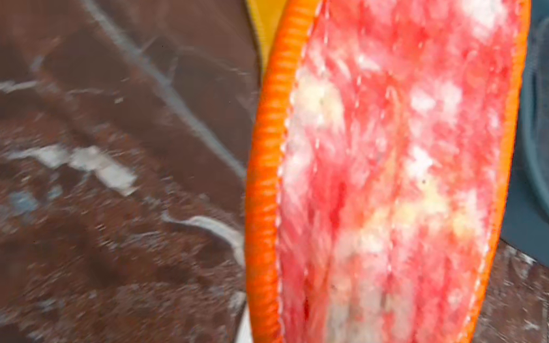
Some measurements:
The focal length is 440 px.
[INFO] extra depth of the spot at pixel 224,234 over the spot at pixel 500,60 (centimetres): 11.7
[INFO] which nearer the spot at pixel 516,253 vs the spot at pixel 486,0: spot at pixel 486,0
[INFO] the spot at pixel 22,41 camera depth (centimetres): 21.8
